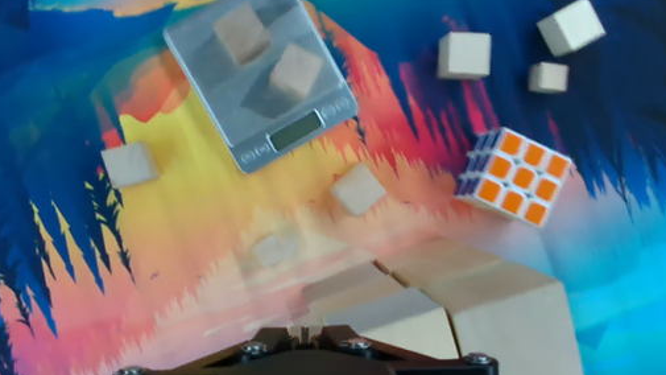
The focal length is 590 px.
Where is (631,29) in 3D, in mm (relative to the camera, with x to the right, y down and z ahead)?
(246, -130, 503)

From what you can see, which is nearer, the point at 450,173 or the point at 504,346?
the point at 504,346

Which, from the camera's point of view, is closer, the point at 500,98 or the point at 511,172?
the point at 511,172

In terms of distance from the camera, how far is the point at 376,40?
0.479m

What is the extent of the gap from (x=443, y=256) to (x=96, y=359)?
0.279 metres

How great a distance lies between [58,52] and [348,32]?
0.225 metres

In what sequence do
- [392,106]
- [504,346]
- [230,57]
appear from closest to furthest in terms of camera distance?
[504,346], [230,57], [392,106]

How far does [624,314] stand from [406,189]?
0.702ft

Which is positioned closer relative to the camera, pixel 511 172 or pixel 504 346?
pixel 504 346

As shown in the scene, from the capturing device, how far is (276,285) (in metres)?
0.476

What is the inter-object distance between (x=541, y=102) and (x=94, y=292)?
390mm

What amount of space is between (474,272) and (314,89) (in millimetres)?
188

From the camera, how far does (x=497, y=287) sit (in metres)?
0.330

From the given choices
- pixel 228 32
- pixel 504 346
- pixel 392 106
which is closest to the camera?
pixel 504 346

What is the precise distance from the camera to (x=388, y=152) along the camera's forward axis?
1.587 ft

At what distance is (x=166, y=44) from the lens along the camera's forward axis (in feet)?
1.504

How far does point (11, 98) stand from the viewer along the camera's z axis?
1.469ft

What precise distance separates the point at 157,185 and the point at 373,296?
19.9 centimetres

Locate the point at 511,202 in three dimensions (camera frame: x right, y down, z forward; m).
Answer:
(0.129, 0.011, 0.440)

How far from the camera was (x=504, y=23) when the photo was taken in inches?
19.30

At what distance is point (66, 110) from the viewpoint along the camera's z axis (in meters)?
0.453

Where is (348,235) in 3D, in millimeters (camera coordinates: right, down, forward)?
(13, 39, 482)

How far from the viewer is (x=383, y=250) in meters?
0.486
